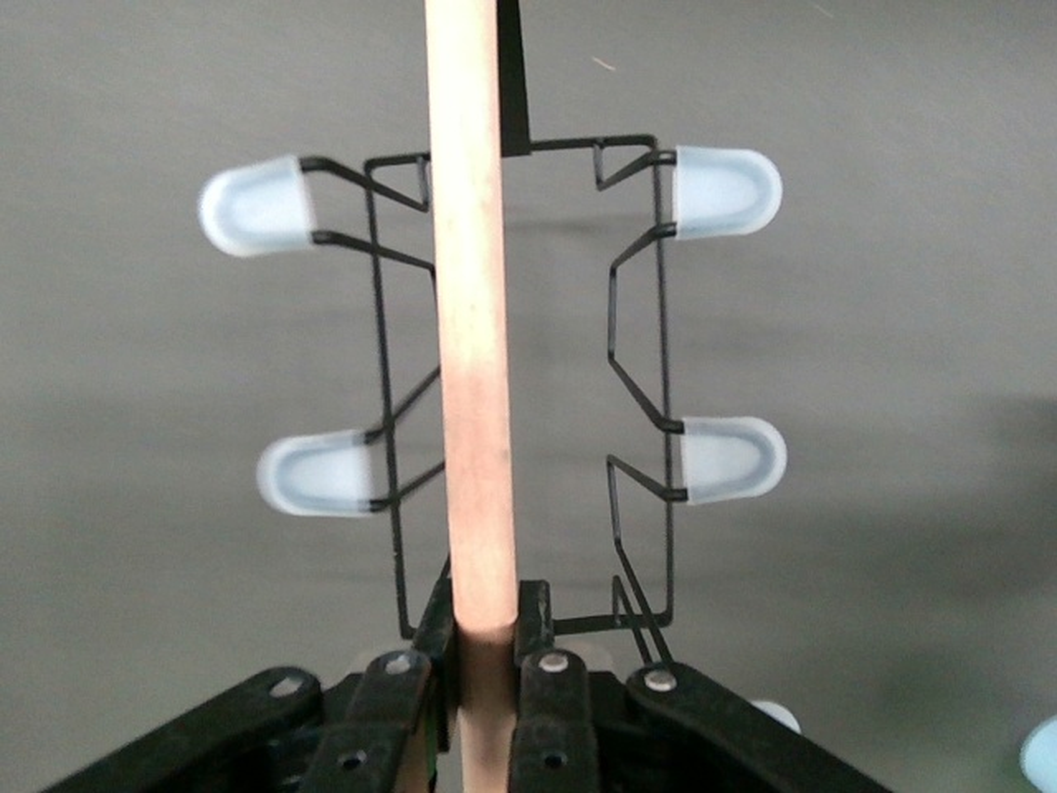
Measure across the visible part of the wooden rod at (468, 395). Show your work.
Real size ≈ 1.2 cm
Opposite edges: (443, 397), (507, 394)
Size in the image = √((507 − 443)² + (397 − 394)²) = 64 px
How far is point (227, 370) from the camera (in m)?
0.423
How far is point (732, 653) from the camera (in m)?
0.474
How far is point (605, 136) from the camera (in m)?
0.390
